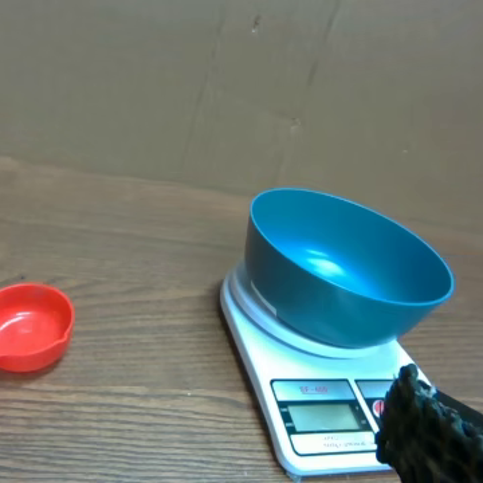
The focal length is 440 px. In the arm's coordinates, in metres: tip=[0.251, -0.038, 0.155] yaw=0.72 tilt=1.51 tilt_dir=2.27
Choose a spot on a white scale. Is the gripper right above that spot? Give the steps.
White scale: at (321, 383)
Going straight down, the gripper lands: below the picture
Offset right in the picture ≈ 0.141 m
Offset up in the picture ≈ 0.161 m
Picture right, in the arm's axes = (cos(yaw), sin(yaw)) = (cos(0.72), sin(0.72)) = (0.752, 0.659)
Picture up, in the arm's axes = (-sin(yaw), cos(yaw)) = (-0.659, 0.752)
Move = offset right × picture right + offset up × picture up = 0.141 × (0.752, 0.659) + 0.161 × (-0.659, 0.752) = (0.000, 0.214) m
Target = tip + move = (0.251, -0.038) + (0.000, 0.214) = (0.251, 0.176) m
Length of the move = √(0.000² + 0.214²) = 0.214 m
Lined up (within 0.02 m)? 0.214 ≥ 0.02, so no
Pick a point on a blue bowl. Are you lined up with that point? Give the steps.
Blue bowl: at (350, 256)
Going straight down, the gripper lands: below the picture
Offset right in the picture ≈ 0.195 m
Offset up in the picture ≈ 0.298 m
Picture right, in the arm's axes = (cos(yaw), sin(yaw)) = (cos(0.72), sin(0.72)) = (0.752, 0.659)
Picture up, in the arm's axes = (-sin(yaw), cos(yaw)) = (-0.659, 0.752)
Move = offset right × picture right + offset up × picture up = 0.195 × (0.752, 0.659) + 0.298 × (-0.659, 0.752) = (-0.050, 0.353) m
Target = tip + move = (0.251, -0.038) + (-0.050, 0.353) = (0.201, 0.315) m
Length of the move = √((-0.050)² + 0.353²) = 0.357 m
Lined up (within 0.02 m)? 0.357 ≥ 0.02, so no
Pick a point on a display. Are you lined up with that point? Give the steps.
Display: at (314, 416)
Going straight down, the gripper lands: below the picture
Offset right in the picture ≈ 0.130 m
Offset up in the picture ≈ 0.132 m
Picture right, in the arm's axes = (cos(yaw), sin(yaw)) = (cos(0.72), sin(0.72)) = (0.752, 0.659)
Picture up, in the arm's axes = (-sin(yaw), cos(yaw)) = (-0.659, 0.752)
Move = offset right × picture right + offset up × picture up = 0.130 × (0.752, 0.659) + 0.132 × (-0.659, 0.752) = (0.011, 0.185) m
Target = tip + move = (0.251, -0.038) + (0.011, 0.185) = (0.262, 0.147) m
Length of the move = √(0.011² + 0.185²) = 0.185 m
Lined up (within 0.02 m)? 0.185 ≥ 0.02, so no
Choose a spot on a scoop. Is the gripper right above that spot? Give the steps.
Scoop: at (26, 313)
Going straight down, the gripper lands: below the picture
Offset right in the picture ≈ -0.079 m
Offset up in the picture ≈ 0.183 m
Picture right, in the arm's axes = (cos(yaw), sin(yaw)) = (cos(0.72), sin(0.72)) = (0.752, 0.659)
Picture up, in the arm's axes = (-sin(yaw), cos(yaw)) = (-0.659, 0.752)
Move = offset right × picture right + offset up × picture up = -0.079 × (0.752, 0.659) + 0.183 × (-0.659, 0.752) = (-0.180, 0.086) m
Target = tip + move = (0.251, -0.038) + (-0.180, 0.086) = (0.071, 0.048) m
Length of the move = √((-0.180)² + 0.086²) = 0.199 m
Lined up (within 0.02 m)? 0.199 ≥ 0.02, so no
